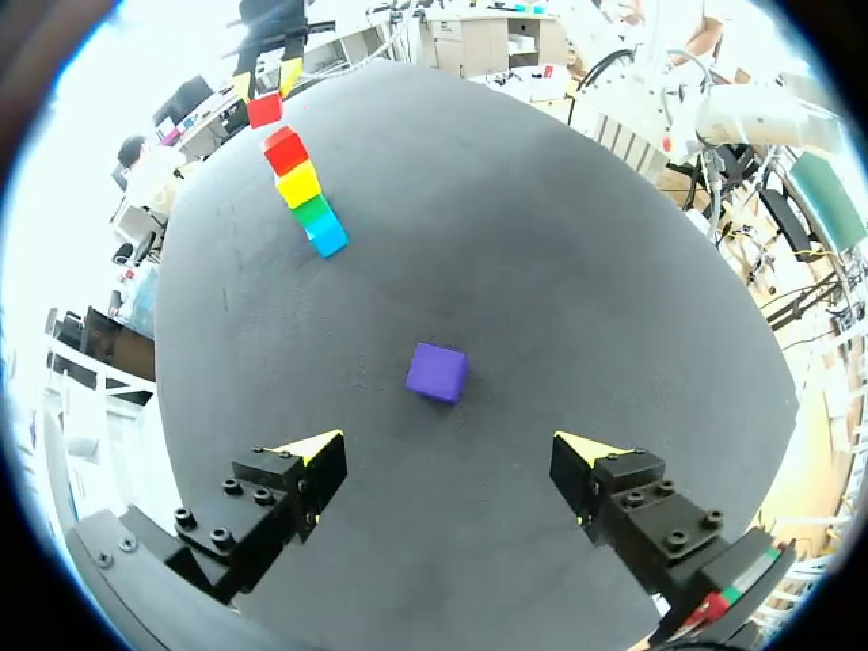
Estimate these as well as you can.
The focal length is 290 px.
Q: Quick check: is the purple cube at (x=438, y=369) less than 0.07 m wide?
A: yes
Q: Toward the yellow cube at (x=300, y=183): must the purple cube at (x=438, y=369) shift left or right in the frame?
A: left
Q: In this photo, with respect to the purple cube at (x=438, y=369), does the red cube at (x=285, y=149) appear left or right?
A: left
